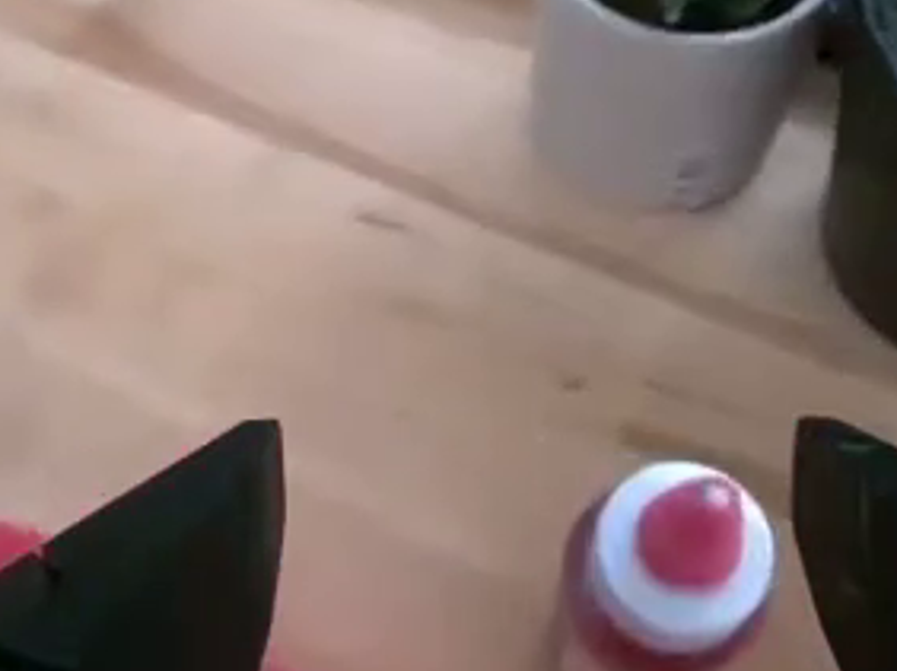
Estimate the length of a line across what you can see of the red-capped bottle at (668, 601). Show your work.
Real span ≈ 3.1 cm
Edge pixels: (589, 507), (720, 663)
Apparent span = √((720 − 589)² + (663 − 507)²) = 204 px
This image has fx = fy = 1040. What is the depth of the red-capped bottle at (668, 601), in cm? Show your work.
Distance from the camera = focal length × real span ÷ apparent span = 1040 × 3.1 ÷ 204 = 15.8 cm
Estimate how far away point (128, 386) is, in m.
0.276
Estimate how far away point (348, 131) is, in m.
0.312
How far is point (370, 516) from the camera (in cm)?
25.7
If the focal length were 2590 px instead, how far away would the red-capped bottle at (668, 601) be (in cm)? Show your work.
Distance from the camera = focal length × real span ÷ apparent span = 2590 × 3.1 ÷ 204 = 39.4 cm
